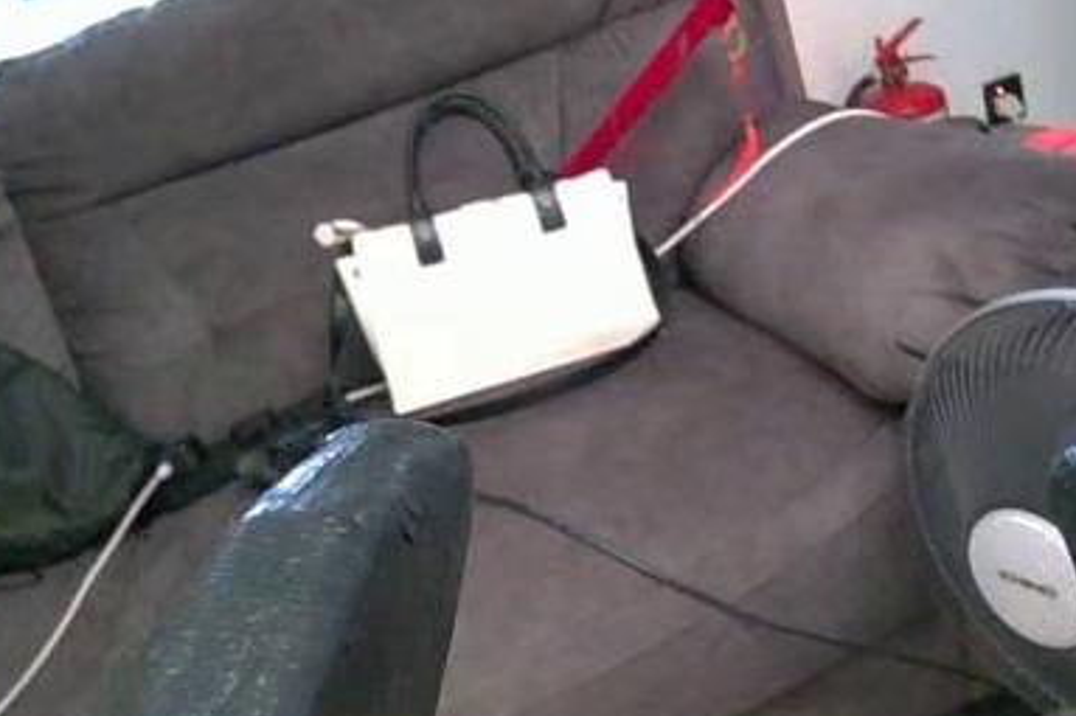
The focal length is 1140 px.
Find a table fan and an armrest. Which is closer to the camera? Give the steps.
Table fan: pixel (1035, 358), depth ≈ 76.9 cm
Armrest: pixel (886, 228), depth ≈ 98.2 cm
Comparison: 76.9 < 98.2
Closer: table fan
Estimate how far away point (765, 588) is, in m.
0.912
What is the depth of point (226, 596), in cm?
6.7
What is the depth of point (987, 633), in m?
0.825
